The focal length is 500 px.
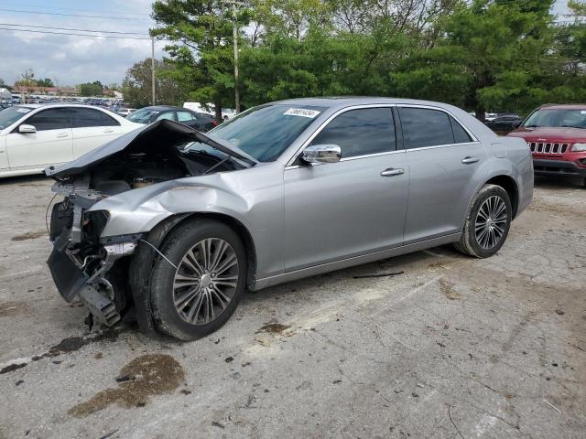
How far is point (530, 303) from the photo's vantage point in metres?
4.22

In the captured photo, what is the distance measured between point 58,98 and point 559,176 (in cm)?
5362

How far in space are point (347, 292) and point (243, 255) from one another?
121 centimetres

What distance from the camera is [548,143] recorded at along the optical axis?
9695mm

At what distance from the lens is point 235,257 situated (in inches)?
136

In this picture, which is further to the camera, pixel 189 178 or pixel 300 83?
pixel 300 83

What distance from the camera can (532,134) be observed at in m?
10.0

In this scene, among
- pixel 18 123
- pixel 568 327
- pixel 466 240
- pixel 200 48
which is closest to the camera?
pixel 568 327

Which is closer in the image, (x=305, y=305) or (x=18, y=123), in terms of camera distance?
(x=305, y=305)

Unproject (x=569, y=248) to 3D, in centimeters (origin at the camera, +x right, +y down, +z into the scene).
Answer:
(325, 34, 589)

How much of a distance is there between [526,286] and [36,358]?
403 cm

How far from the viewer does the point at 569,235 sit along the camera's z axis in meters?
6.48

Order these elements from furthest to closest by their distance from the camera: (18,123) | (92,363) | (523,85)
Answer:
1. (523,85)
2. (18,123)
3. (92,363)

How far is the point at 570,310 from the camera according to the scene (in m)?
4.10

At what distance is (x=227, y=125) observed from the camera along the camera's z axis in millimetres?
4734

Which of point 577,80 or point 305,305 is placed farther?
point 577,80

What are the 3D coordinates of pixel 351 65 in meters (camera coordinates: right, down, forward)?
(2.01, -5.33, 17.27)

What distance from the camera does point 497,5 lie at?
18859 millimetres

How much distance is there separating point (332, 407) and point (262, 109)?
2.93 metres

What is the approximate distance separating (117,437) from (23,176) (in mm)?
9292

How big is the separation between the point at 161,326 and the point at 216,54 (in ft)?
78.2

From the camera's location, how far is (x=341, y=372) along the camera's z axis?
3061mm

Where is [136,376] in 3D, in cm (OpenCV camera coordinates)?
(-92, 93, 295)
